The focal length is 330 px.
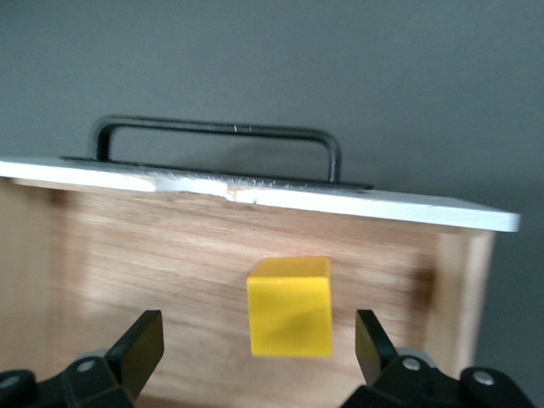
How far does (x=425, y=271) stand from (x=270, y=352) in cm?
11.8

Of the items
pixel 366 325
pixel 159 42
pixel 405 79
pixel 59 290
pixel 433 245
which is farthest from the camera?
pixel 159 42

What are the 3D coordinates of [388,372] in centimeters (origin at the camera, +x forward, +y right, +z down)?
(10.2, 3.6, 5.2)

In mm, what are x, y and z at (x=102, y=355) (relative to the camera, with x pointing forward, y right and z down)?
(123, -65, 57)

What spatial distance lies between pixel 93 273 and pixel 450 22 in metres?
0.38

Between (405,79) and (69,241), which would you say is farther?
(405,79)

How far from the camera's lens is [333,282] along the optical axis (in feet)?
0.75

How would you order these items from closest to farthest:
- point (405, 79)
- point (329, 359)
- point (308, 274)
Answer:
point (308, 274) < point (329, 359) < point (405, 79)

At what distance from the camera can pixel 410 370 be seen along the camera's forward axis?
0.10m

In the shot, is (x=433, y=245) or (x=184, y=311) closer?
(x=433, y=245)

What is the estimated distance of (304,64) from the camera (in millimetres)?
321

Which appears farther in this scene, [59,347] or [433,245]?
[59,347]

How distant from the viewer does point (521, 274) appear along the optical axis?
326 mm

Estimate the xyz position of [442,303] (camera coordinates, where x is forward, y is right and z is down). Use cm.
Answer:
(20.2, 10.4, 6.1)

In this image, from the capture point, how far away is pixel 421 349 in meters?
0.23

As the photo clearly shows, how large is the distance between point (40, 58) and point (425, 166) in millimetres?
424

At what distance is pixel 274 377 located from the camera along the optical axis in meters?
0.25

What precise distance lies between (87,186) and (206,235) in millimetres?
86

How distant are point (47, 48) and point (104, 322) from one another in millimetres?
300

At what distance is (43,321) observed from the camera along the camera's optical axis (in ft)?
0.86

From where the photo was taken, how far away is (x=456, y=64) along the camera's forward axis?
0.991 feet

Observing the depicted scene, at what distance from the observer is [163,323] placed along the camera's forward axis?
25.4cm

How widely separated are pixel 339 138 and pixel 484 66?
5.70 inches
